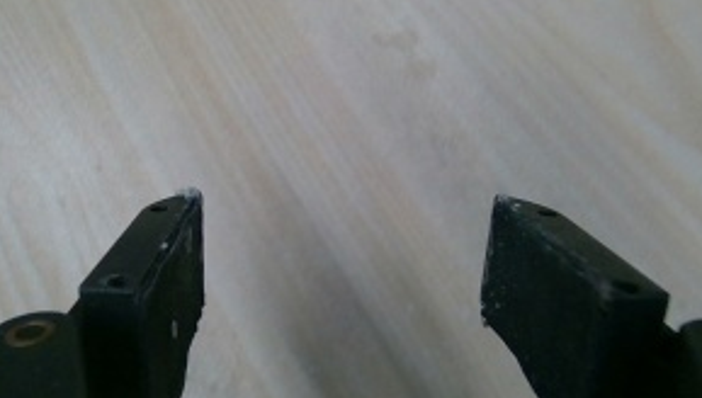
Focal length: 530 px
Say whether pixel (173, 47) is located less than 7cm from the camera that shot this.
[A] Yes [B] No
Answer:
B
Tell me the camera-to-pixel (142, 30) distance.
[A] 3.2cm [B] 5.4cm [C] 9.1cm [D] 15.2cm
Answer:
D
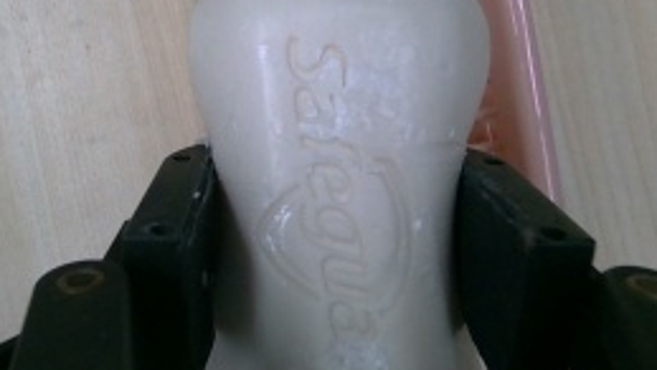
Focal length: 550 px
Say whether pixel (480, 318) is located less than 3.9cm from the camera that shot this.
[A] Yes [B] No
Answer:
B
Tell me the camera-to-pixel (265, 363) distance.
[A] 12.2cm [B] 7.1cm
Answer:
B
